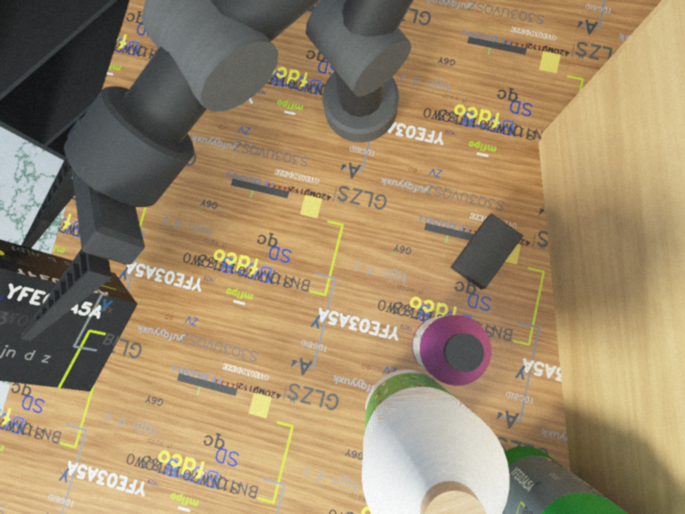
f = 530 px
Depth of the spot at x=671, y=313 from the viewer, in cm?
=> About 34.0 centimeters
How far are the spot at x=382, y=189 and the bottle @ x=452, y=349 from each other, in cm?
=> About 22.4 centimeters
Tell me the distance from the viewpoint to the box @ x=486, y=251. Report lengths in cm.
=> About 54.1 centimeters
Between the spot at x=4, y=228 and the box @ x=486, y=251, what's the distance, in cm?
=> About 134.7 centimeters
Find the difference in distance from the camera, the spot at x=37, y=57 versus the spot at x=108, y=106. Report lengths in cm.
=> About 54.1 centimeters
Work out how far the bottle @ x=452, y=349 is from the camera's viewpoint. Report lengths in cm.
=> About 41.6 centimeters
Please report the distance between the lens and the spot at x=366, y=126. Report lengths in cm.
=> About 55.4 centimeters
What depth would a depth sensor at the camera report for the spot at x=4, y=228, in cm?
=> About 139.6 centimeters
